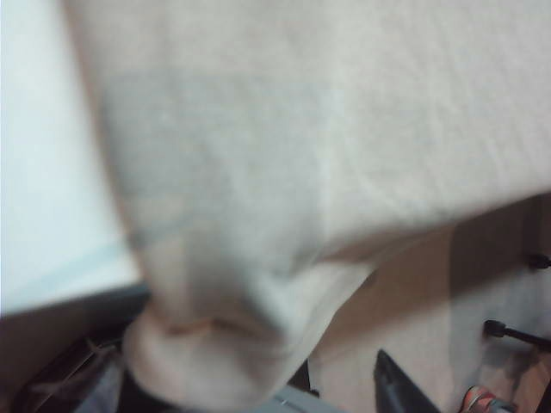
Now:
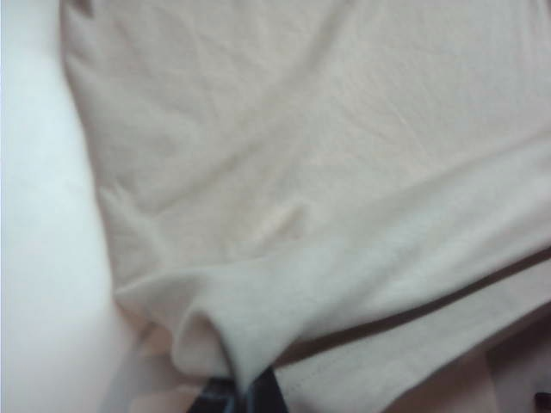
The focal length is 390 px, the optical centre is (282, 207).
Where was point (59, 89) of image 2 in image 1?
out of view
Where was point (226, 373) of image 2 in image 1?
on the gripper
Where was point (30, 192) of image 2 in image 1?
out of view
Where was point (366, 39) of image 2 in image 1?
out of view
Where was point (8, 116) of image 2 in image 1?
out of view
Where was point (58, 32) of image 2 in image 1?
out of view
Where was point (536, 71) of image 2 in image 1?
out of view
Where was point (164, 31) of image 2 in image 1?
out of view
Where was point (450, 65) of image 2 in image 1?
out of view
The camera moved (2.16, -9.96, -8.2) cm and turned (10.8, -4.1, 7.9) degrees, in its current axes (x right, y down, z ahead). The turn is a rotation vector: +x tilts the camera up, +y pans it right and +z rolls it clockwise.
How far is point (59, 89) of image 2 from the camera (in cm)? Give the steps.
Match in image 1: out of view, so can't triangulate
Depth by eye ~ 19.1 cm
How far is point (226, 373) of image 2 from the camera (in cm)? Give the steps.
Match in image 1: it moves with the camera, so can't triangulate
Depth by eye ~ 8.5 cm
